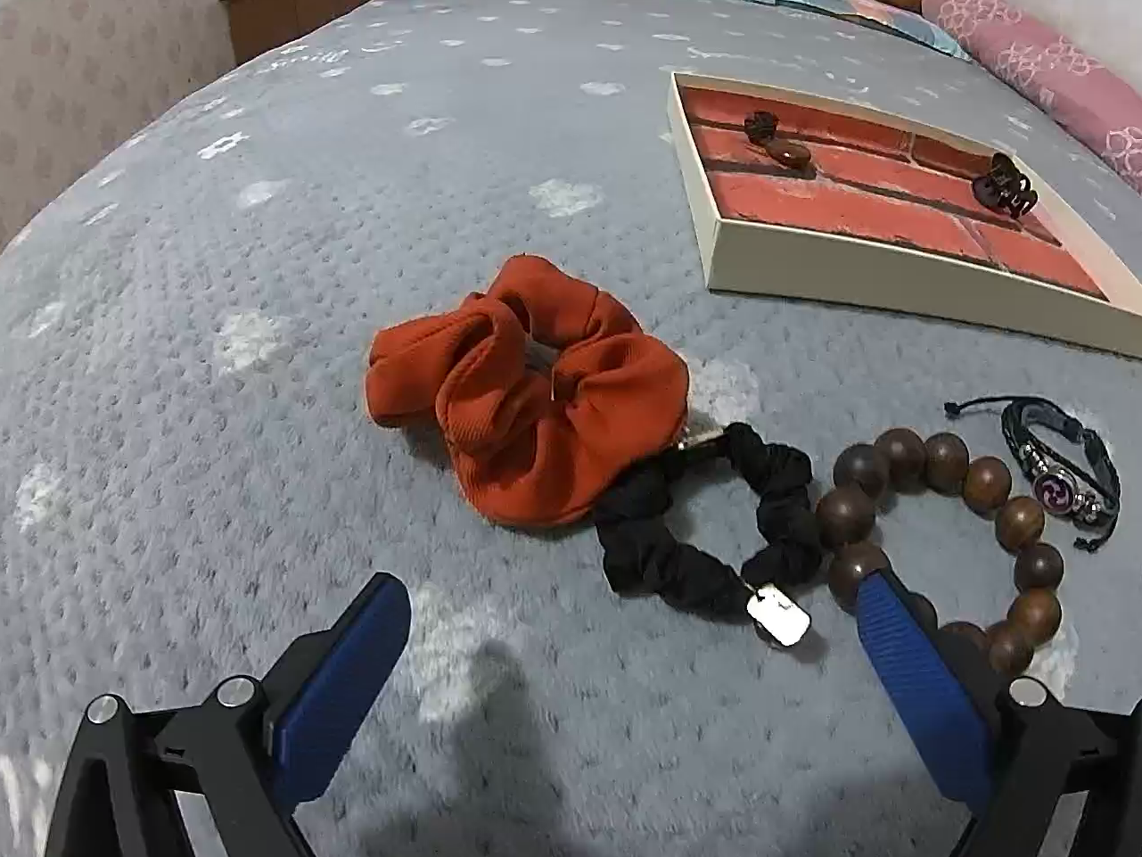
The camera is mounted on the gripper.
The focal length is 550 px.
Which way would a fan aimed from the small metal tag at (776,613) at the orange scrunchie at (533,445) push the air, right or left as seen by the camera? left
Pushing it toward the image centre, which direction does the shallow cream-walled box at (746,256) go: right or left? left
To tow the shallow cream-walled box at (746,256) closer to the centre of the photo, which side of it should the rope be tied to, left or right? left
Scanning the photo from top to bottom, which of the small metal tag at (776,613) or the orange scrunchie at (533,445) would you reach first? the orange scrunchie
If a text caption were centered exactly between the orange scrunchie at (533,445) and the small metal tag at (776,613), on which side of the caption would the orange scrunchie at (533,445) be: right or left? left
